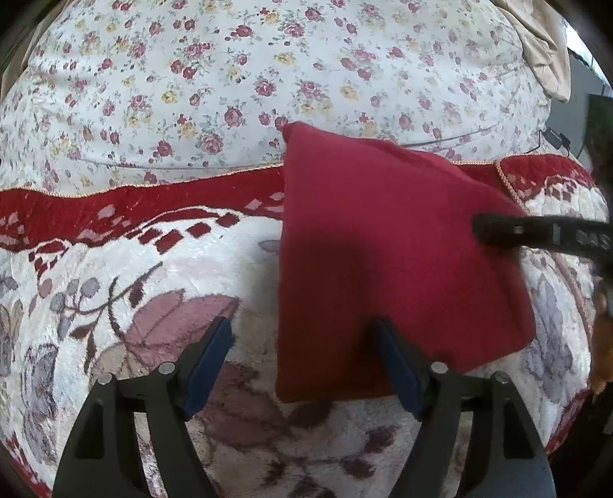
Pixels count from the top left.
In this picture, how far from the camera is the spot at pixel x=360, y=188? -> 158 millimetres
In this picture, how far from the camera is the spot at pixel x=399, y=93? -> 290 millimetres
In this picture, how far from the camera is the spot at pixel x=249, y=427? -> 107 millimetres
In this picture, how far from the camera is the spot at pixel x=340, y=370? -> 107 millimetres
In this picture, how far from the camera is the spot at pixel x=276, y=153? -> 317 millimetres
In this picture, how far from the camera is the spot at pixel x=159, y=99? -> 240 millimetres
